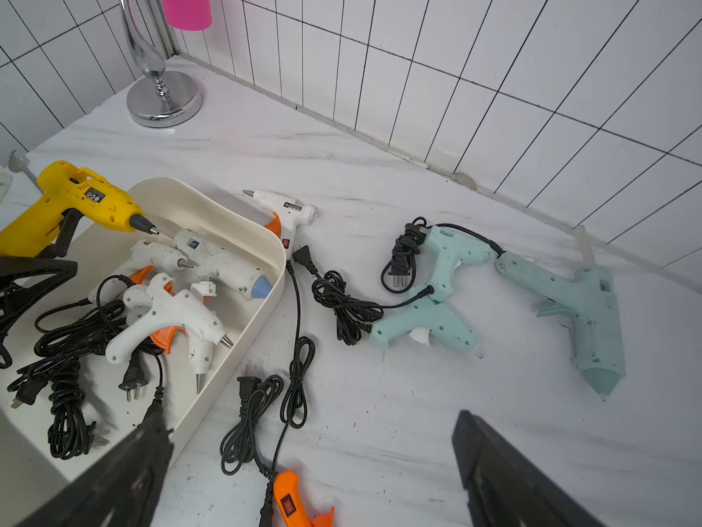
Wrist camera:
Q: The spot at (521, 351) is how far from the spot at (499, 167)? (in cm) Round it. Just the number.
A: 29
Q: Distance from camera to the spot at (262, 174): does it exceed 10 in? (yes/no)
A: Yes.
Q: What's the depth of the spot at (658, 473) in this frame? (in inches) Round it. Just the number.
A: 15
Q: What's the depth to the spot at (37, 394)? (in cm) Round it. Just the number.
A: 29
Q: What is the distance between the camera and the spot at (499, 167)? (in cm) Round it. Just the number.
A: 54
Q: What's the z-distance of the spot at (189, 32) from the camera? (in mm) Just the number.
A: 634
